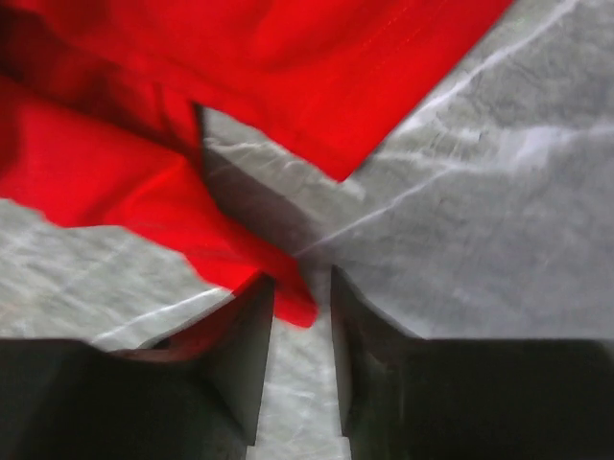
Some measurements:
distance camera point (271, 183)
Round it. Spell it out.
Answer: fourteen centimetres
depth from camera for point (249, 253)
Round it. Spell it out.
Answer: fourteen centimetres
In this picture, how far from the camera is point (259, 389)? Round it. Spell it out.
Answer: eleven centimetres
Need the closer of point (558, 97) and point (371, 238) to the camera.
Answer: point (558, 97)
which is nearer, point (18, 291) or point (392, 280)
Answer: point (392, 280)
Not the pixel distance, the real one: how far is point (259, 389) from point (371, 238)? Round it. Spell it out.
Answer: seven centimetres
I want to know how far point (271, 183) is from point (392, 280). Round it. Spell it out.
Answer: six centimetres
